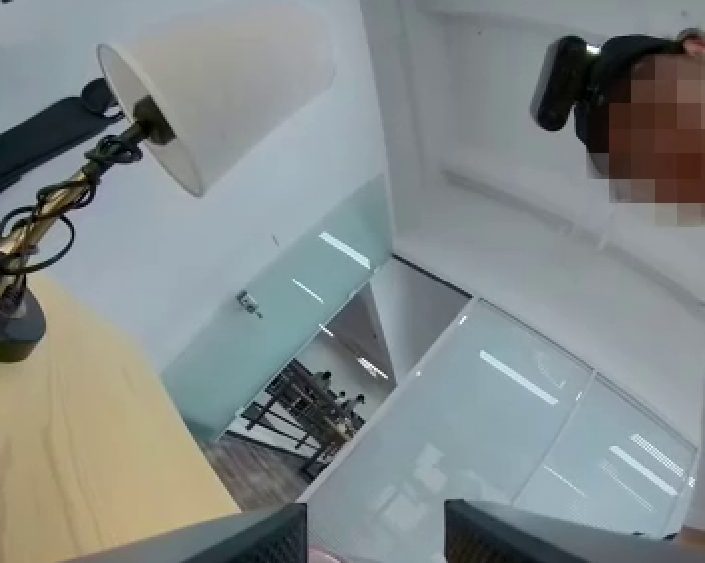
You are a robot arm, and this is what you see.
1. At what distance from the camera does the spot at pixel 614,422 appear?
1.501 m
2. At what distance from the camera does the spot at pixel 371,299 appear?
3.310 m
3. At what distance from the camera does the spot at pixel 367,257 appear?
2.566 m
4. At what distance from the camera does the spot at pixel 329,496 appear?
1.619 m
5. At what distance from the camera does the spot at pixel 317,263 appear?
2.186 m
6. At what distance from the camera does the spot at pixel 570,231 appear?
2.375 m
